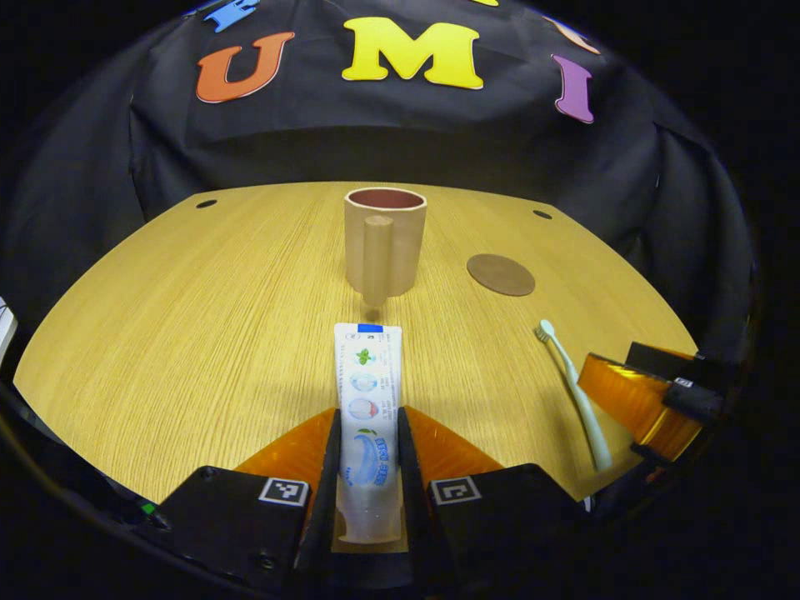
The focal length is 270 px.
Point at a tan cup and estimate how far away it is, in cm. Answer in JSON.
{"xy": [385, 243], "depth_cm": 17.9}
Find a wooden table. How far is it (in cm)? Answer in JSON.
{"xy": [191, 308], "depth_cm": 22.6}
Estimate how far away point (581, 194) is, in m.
0.510
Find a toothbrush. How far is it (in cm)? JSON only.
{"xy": [581, 398], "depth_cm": 15.1}
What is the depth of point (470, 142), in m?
0.500
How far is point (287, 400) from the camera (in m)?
0.165
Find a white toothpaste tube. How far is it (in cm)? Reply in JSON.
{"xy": [367, 392], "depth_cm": 13.8}
